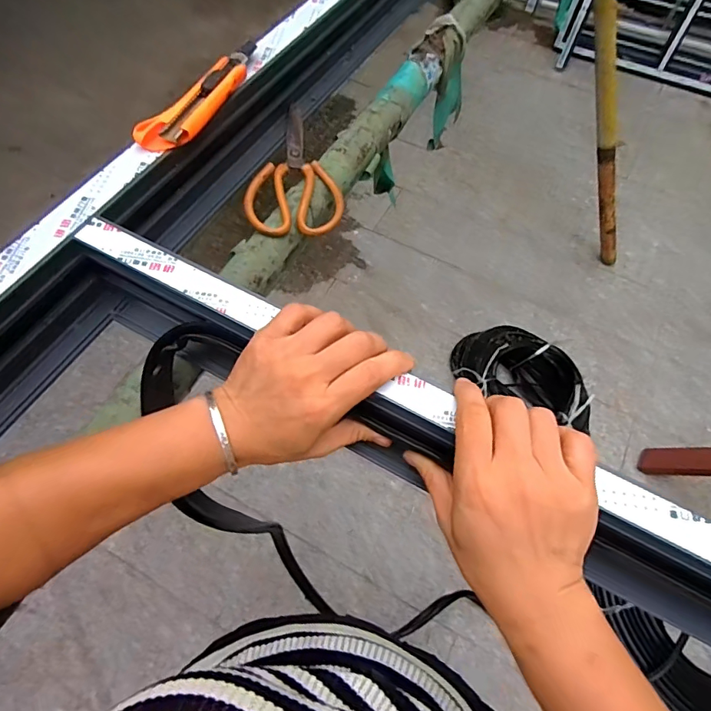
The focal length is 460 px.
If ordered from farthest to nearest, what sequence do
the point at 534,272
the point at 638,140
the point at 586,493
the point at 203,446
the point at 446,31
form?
the point at 638,140 → the point at 534,272 → the point at 446,31 → the point at 203,446 → the point at 586,493

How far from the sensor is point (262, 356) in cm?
31.1

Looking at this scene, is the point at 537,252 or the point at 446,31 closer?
the point at 446,31

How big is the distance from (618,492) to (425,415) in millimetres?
127

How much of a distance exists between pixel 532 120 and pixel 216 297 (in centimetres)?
252.4

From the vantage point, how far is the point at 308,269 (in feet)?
5.804

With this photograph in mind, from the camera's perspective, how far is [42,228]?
0.369 meters

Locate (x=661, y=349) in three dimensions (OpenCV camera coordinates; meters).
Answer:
(1.097, -0.021, 1.651)

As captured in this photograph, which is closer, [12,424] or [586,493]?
[586,493]

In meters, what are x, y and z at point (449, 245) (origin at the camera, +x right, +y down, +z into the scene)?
(0.387, -0.454, 1.896)

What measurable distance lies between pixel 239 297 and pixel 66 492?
0.168m

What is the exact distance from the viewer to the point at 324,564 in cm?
130.8

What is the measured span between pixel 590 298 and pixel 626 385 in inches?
15.21

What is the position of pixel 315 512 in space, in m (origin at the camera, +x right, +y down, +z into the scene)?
(-0.117, 0.465, 1.363)

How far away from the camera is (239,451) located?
1.037ft

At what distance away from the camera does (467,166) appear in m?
2.112

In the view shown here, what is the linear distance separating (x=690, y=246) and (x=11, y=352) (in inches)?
100.63

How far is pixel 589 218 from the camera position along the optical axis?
2.020m

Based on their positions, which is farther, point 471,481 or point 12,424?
point 12,424

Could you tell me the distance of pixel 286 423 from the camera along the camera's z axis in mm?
303

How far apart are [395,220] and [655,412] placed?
1201 mm

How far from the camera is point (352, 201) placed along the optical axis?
2.008 metres

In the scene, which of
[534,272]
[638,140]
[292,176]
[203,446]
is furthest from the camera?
[638,140]
